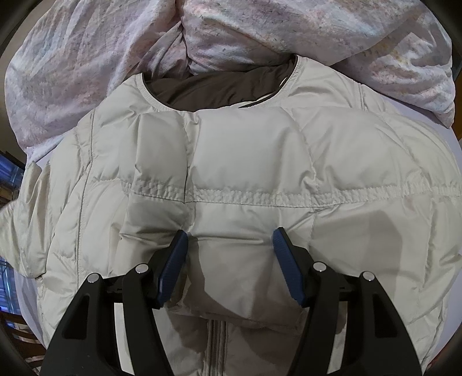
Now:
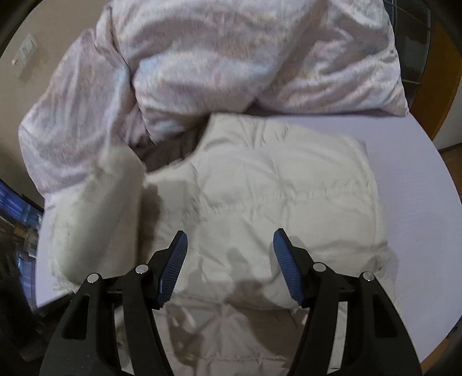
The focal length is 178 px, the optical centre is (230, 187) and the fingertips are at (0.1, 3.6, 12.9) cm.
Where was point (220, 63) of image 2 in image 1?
[326, 3]
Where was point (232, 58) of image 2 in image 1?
[340, 5]
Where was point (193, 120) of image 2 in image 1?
[268, 55]
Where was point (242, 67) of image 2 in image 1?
[350, 19]
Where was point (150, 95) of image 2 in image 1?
[216, 5]
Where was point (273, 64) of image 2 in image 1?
[381, 31]
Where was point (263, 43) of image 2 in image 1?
[377, 8]
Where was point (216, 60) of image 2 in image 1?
out of view
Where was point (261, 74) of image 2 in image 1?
[367, 35]
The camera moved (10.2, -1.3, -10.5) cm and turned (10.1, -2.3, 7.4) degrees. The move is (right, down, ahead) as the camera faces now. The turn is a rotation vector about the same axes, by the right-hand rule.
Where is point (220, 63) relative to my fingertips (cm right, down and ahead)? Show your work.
Same point in image 1: (326, 3)
Lens distortion: too large to triangulate
Estimated depth ~ 23.0 cm
Right of the camera ~ -1.6 cm
Down from the camera ~ -19.4 cm
Offset = (right, down, depth) - fingertips = (-1.6, -19.4, 23.0) - (0.1, 3.6, 12.9) = (-1.7, -23.0, 10.1) cm
Between the fingers? no
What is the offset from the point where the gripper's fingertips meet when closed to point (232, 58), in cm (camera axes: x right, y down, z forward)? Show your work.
Same point in image 1: (340, 5)
Lens distortion: too large to triangulate
Estimated depth ~ 22.7 cm
Right of the camera ~ 0.3 cm
Down from the camera ~ -20.3 cm
Offset = (right, down, depth) - fingertips = (0.3, -20.3, 22.7) - (0.1, 3.6, 12.9) = (0.2, -23.9, 9.8) cm
Between the fingers? no
